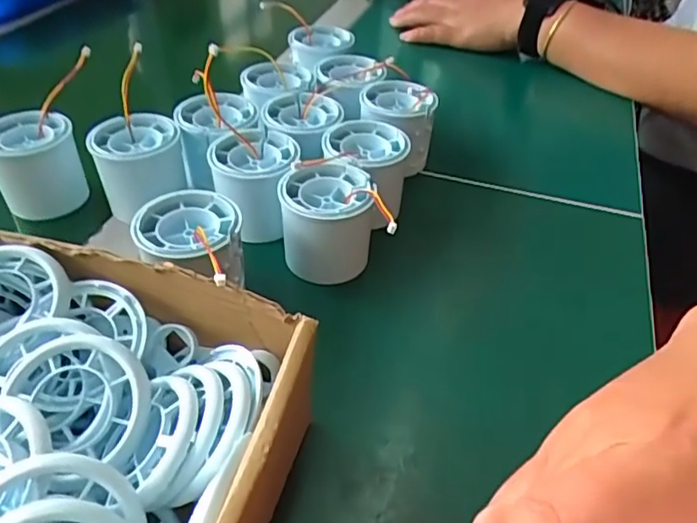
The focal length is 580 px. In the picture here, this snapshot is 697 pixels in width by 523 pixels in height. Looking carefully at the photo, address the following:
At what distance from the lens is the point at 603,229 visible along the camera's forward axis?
412mm

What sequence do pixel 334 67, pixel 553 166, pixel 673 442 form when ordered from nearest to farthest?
pixel 673 442, pixel 334 67, pixel 553 166

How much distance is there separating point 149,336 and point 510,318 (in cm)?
28.2

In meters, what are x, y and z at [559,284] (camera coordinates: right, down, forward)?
(0.156, 0.017, 0.429)

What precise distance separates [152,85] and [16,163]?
0.579 m

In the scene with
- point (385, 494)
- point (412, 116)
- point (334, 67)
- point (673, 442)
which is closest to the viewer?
point (673, 442)

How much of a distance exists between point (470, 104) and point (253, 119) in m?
0.329

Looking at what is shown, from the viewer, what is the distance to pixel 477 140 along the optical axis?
67.5cm

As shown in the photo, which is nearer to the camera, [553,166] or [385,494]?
[385,494]

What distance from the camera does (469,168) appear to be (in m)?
0.706

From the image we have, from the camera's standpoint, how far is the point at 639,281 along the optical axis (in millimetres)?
410

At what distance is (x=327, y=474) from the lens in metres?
0.253

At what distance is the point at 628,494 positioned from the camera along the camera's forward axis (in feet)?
0.471

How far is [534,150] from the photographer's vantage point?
66.8 centimetres

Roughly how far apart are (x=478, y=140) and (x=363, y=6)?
0.853 ft

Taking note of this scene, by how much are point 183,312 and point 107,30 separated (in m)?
0.644

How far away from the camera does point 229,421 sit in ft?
0.703

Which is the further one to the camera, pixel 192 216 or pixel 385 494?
pixel 192 216

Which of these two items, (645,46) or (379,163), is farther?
(645,46)

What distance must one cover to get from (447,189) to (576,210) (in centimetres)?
9.2

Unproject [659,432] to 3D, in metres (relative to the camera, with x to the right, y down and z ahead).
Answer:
(0.082, 0.045, 0.154)

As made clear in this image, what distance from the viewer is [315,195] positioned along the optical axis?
1.105 ft

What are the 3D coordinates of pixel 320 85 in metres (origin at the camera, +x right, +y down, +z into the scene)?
(-0.021, -0.131, 0.432)
